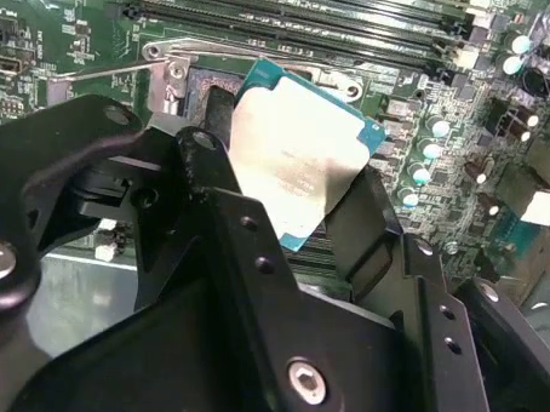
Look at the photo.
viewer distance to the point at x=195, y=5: 20 centimeters
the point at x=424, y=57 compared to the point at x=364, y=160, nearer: the point at x=364, y=160
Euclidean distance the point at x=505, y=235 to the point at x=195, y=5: 20 centimeters
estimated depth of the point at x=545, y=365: 10 centimeters
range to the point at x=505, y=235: 27 centimeters
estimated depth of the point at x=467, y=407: 8 centimeters
